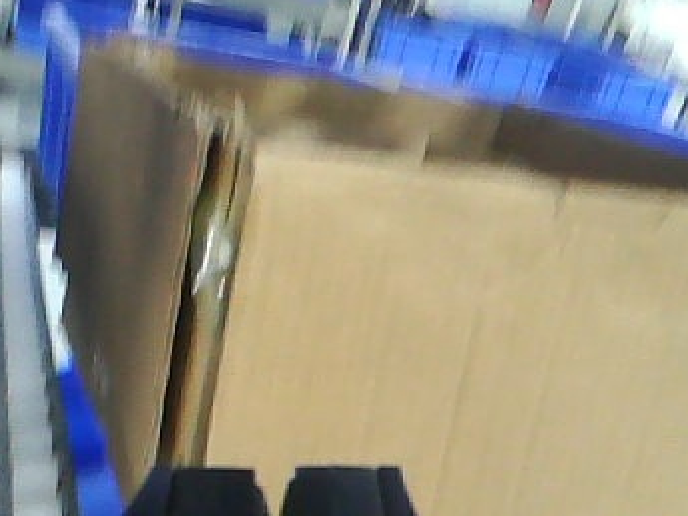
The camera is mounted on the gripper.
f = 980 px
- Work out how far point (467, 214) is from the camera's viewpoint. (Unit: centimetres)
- Depth: 36.5 cm.
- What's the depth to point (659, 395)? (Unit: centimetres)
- Roughly 43.1 cm.
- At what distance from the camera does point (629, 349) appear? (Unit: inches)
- Depth: 16.3 in.
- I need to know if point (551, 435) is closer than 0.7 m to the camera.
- Yep
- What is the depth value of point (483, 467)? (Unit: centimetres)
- I'd say 40.5 cm.
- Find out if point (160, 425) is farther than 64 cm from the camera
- Nope
